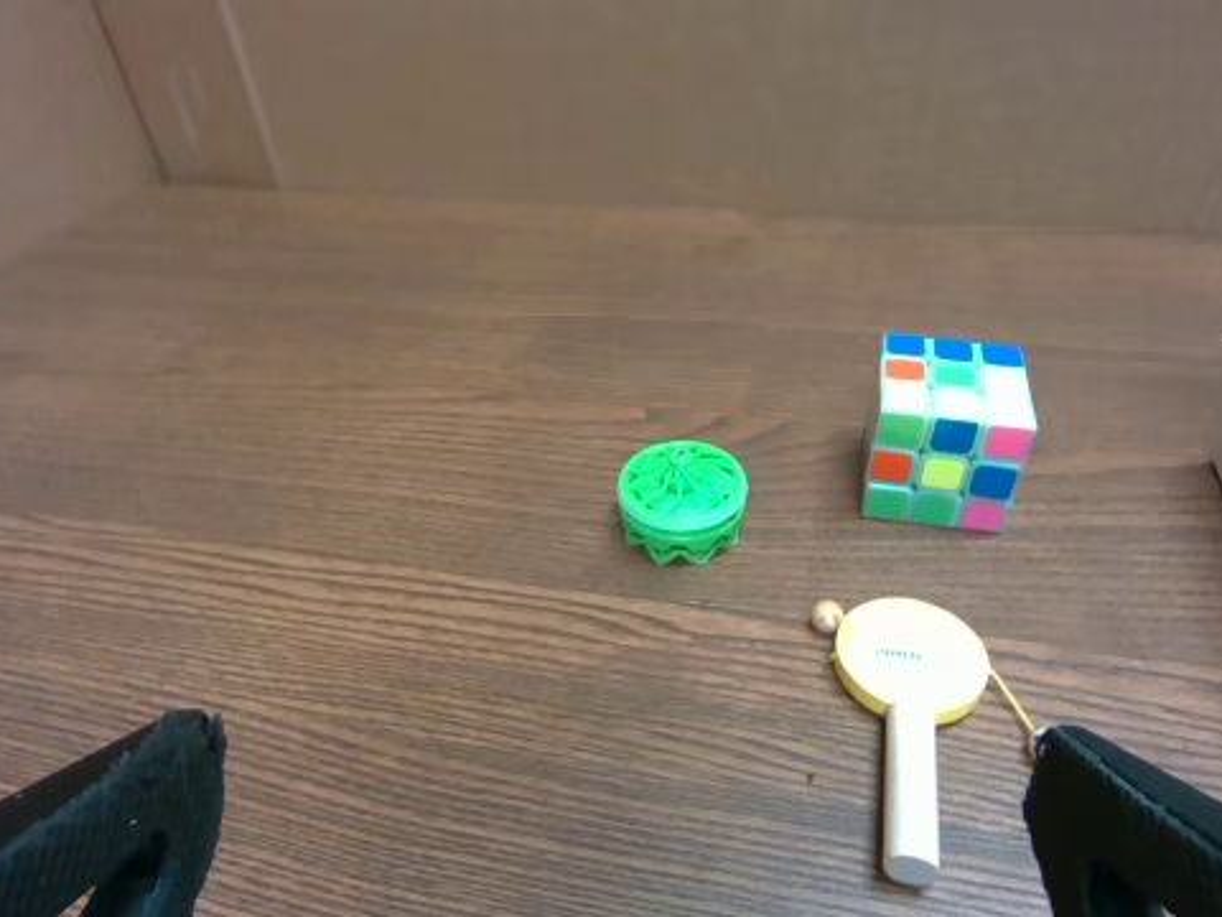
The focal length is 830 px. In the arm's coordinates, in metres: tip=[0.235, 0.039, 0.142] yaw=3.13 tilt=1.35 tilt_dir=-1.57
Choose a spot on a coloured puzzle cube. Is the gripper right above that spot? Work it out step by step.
Coloured puzzle cube: pixel (953, 419)
Where the gripper would land: below the image
Error right in the image ~ 0.116 m
Error up in the image ~ 0.195 m
Image right, in the arm's axes = (cos(yaw), sin(yaw)) = (cos(3.13), sin(3.13)) = (-1.000, 0.012)
Image up, in the arm's axes = (-sin(yaw), cos(yaw)) = (-0.012, -1.000)
Move = error right * image right + error up * image up = 0.116 * (-1.000, 0.012) + 0.195 * (-0.012, -1.000) = (-0.118, -0.194) m
Target = tip + move = (0.235, 0.039) + (-0.118, -0.194) = (0.117, -0.155) m
Distance to move = sqrt((-0.118)**2 + (-0.194)**2) = 0.227 m
Lined up (within 0.02 m)? 0.227 >= 0.02, so no
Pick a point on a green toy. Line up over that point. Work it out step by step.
Green toy: pixel (683, 482)
Where the gripper would land: below the image
Error right in the image ~ 0.018 m
Error up in the image ~ 0.200 m
Image right, in the arm's axes = (cos(yaw), sin(yaw)) = (cos(3.13), sin(3.13)) = (-1.000, 0.012)
Image up, in the arm's axes = (-sin(yaw), cos(yaw)) = (-0.012, -1.000)
Move = error right * image right + error up * image up = 0.018 * (-1.000, 0.012) + 0.200 * (-0.012, -1.000) = (-0.020, -0.200) m
Target = tip + move = (0.235, 0.039) + (-0.020, -0.200) = (0.215, -0.161) m
Distance to move = sqrt((-0.020)**2 + (-0.200)**2) = 0.201 m
Lined up before moving (within 0.02 m)? 0.201 >= 0.02, so no
